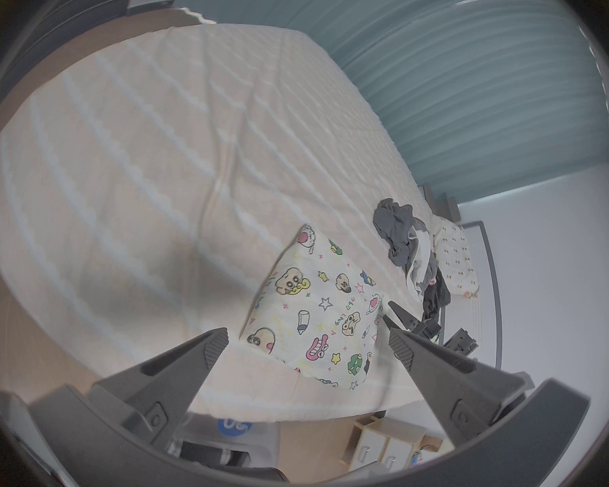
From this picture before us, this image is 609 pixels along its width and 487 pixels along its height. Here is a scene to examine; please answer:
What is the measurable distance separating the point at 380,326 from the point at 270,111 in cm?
60.7

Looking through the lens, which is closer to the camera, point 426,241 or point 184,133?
point 184,133

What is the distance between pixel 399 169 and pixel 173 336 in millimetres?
1198

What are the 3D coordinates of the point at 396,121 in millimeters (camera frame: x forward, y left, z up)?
(1103, -715, 958)

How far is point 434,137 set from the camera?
106.5 cm

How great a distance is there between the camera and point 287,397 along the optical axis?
0.747 feet

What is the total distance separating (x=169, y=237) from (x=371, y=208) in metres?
0.53

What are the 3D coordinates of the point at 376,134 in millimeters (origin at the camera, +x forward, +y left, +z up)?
(795, -379, 582)

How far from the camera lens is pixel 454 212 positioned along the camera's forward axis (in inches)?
55.43

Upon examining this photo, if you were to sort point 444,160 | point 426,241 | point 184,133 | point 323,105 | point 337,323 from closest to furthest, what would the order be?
point 184,133 → point 337,323 → point 323,105 → point 426,241 → point 444,160

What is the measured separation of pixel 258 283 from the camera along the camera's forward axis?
0.802 feet

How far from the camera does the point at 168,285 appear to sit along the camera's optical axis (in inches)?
6.62

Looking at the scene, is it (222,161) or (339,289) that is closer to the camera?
(222,161)

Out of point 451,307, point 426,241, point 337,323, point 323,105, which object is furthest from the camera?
point 451,307

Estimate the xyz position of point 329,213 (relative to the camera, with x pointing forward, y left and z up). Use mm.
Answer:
(387, -57, 66)

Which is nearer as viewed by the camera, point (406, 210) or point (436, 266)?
point (406, 210)

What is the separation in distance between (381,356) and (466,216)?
5.914 feet

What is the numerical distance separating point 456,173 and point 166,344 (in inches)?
82.61

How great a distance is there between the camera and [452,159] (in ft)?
3.73

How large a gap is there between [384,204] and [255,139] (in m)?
0.47

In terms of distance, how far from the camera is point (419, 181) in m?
1.53

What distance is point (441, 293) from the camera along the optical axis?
0.71 meters

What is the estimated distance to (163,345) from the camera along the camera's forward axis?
14.9 cm
